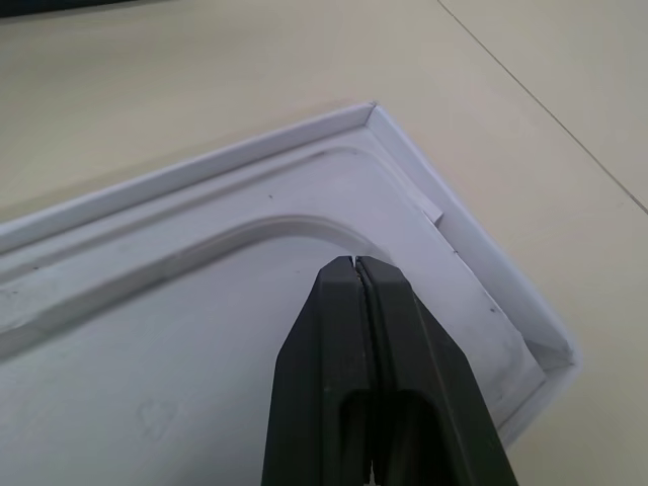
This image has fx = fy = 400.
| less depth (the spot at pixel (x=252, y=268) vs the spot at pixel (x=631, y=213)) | the spot at pixel (x=252, y=268) |
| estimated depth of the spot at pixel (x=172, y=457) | 7.9 cm |
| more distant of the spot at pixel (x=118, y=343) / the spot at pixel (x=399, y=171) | the spot at pixel (x=399, y=171) |
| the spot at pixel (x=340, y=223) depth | 11.2 cm |
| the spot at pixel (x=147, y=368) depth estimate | 8.5 cm |
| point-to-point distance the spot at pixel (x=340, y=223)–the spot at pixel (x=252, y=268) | 2.8 cm |
